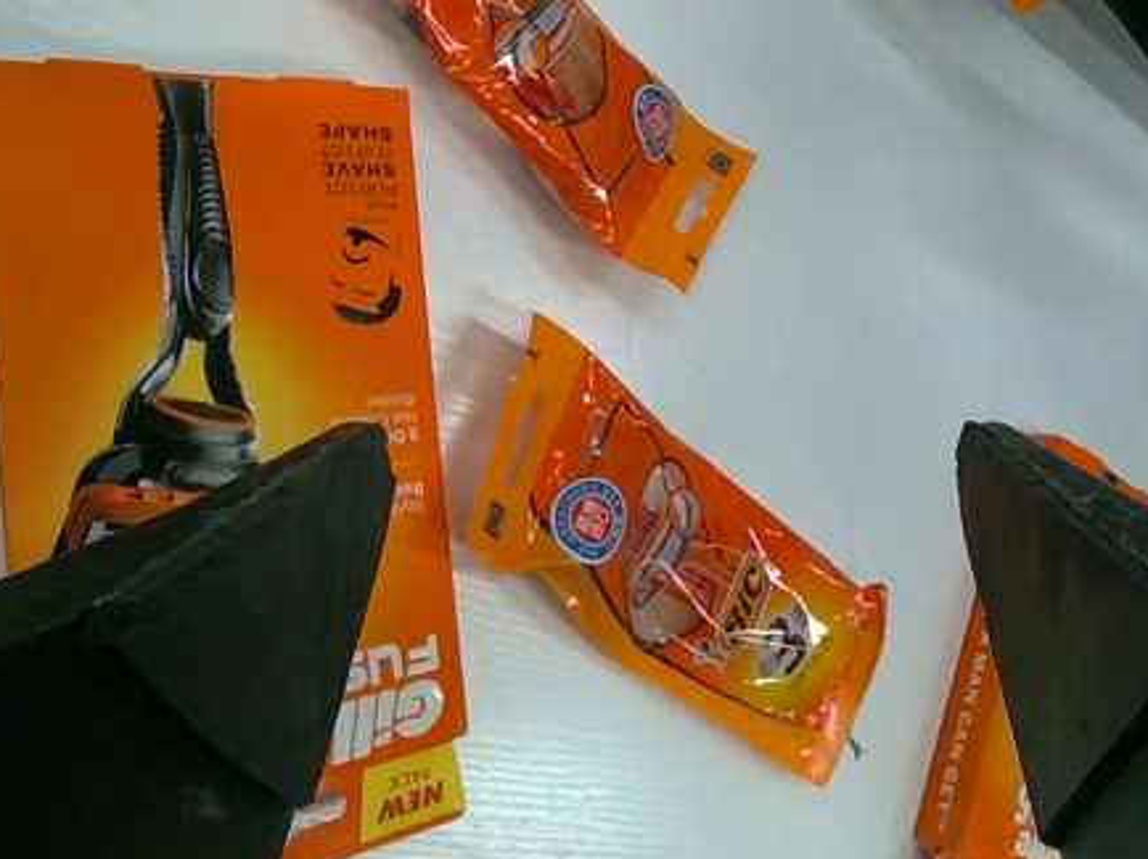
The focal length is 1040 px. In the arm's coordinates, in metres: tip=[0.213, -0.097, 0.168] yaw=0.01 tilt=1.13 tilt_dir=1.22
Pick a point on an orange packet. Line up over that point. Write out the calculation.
Orange packet: pixel (649, 178)
Where the gripper would land: (332, 452)
Gap right in the picture ≈ 0.089 m
Gap up in the picture ≈ 0.085 m
Picture right, in the arm's axes = (cos(yaw), sin(yaw)) = (cos(0.01), sin(0.01)) = (1.000, 0.010)
Picture up, in the arm's axes = (-sin(yaw), cos(yaw)) = (-0.010, 1.000)
Move = gap right × picture right + gap up × picture up = 0.089 × (1.000, 0.010) + 0.085 × (-0.010, 1.000) = (0.088, 0.086) m
New position = tip + move = (0.213, -0.097) + (0.088, 0.086) = (0.301, -0.011) m
Distance to move = √(0.088² + 0.086²) = 0.123 m
Already lined up (within 0.02 m)? 0.123 ≥ 0.02, so no
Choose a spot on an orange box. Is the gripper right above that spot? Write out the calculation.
Orange box: pixel (244, 210)
Where the gripper would land: (332, 452)
Gap right in the picture ≈ -0.030 m
Gap up in the picture ≈ 0.058 m
Picture right, in the arm's axes = (cos(yaw), sin(yaw)) = (cos(0.01), sin(0.01)) = (1.000, 0.010)
Picture up, in the arm's axes = (-sin(yaw), cos(yaw)) = (-0.010, 1.000)
Move = gap right × picture right + gap up × picture up = -0.030 × (1.000, 0.010) + 0.058 × (-0.010, 1.000) = (-0.031, 0.058) m
New position = tip + move = (0.213, -0.097) + (-0.031, 0.058) = (0.182, -0.039) m
Distance to move = √((-0.031)² + 0.058²) = 0.066 m
Lined up (within 0.02 m)? 0.066 ≥ 0.02, so no
